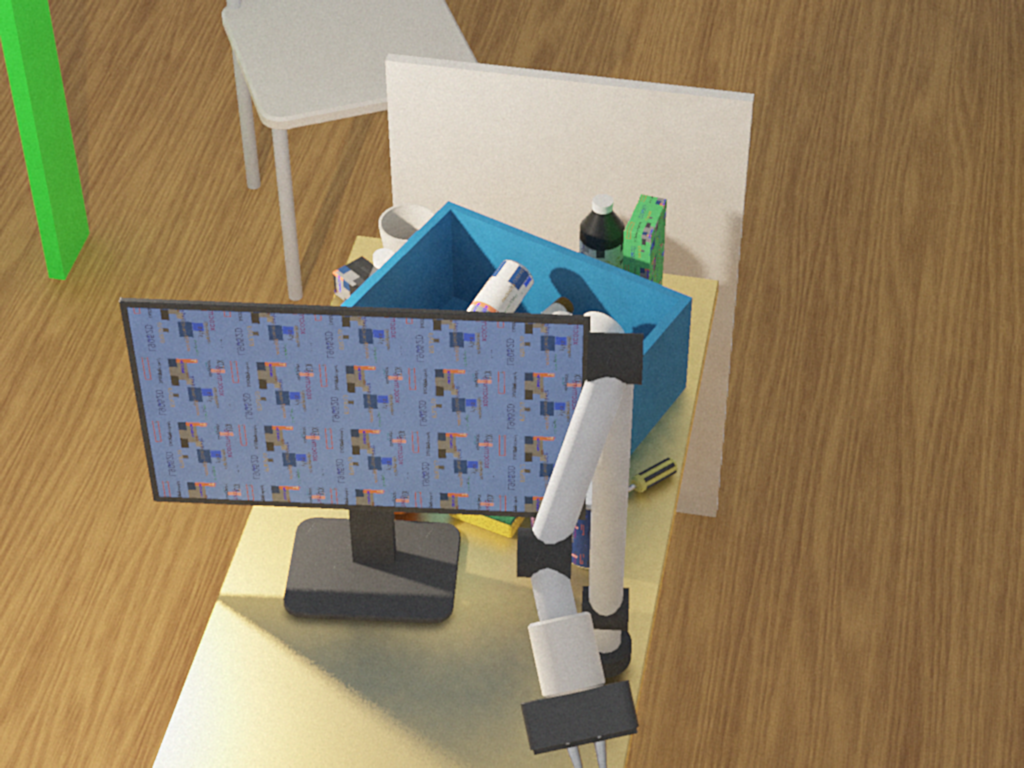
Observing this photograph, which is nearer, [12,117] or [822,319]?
[822,319]

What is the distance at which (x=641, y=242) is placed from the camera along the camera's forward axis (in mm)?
3071

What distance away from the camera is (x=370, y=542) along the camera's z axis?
9.250ft

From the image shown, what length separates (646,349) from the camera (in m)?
2.906

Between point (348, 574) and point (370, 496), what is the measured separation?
14.3 centimetres

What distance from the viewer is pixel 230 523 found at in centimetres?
398.9

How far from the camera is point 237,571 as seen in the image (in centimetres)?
285.2

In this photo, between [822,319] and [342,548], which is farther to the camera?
[822,319]

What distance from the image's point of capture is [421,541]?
2.875 meters

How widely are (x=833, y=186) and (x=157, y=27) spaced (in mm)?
1644

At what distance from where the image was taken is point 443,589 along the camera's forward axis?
281.4cm

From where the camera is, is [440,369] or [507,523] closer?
[440,369]

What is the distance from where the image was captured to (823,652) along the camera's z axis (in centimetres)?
376.4

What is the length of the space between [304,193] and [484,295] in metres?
1.758

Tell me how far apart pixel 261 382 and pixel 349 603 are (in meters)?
0.348

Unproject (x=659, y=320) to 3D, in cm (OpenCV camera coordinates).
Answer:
(20.5, -8.8, 302.5)

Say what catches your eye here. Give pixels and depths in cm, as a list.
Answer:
- monitor [356,431]: 266.6 cm

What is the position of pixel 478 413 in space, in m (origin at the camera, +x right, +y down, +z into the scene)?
(-0.040, 0.036, 2.631)
